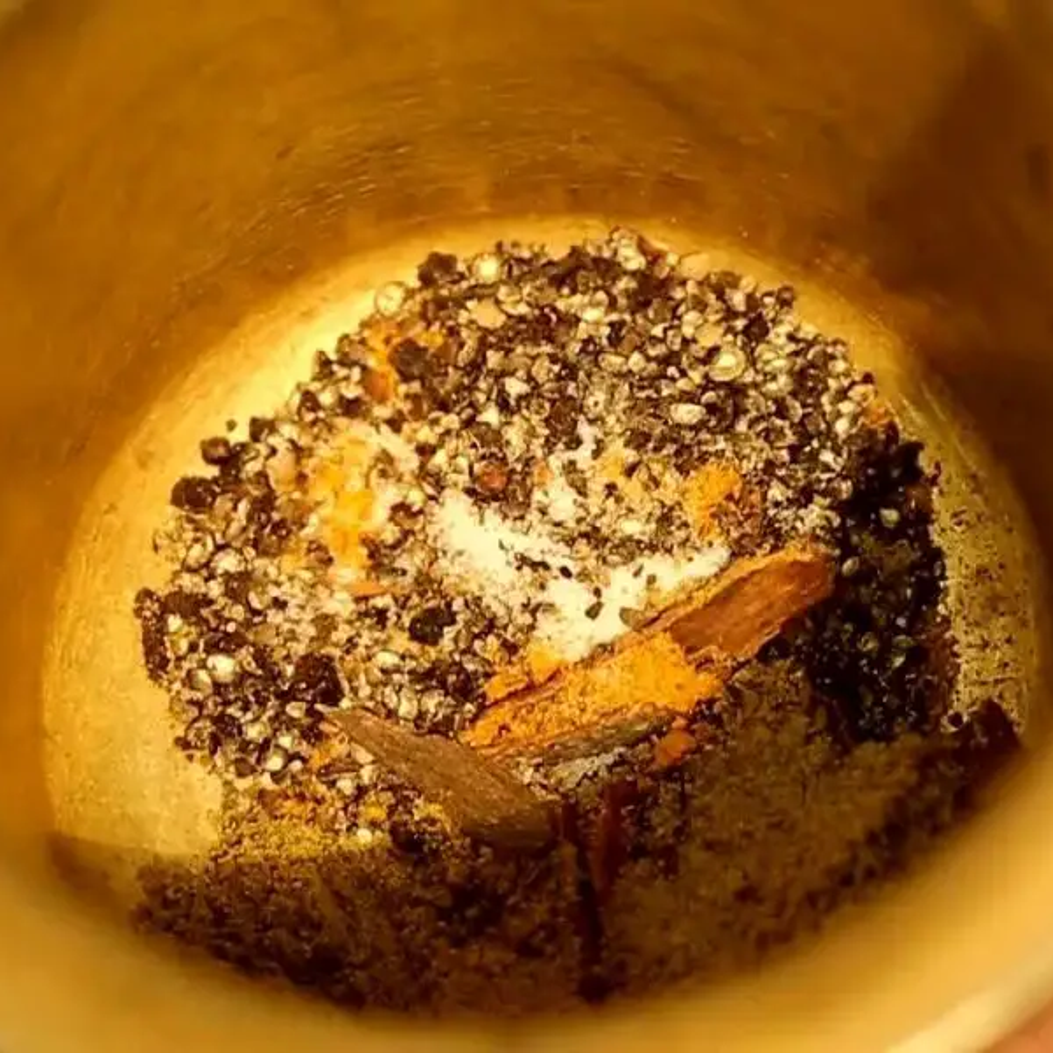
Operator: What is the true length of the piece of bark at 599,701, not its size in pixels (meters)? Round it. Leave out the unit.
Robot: 0.03
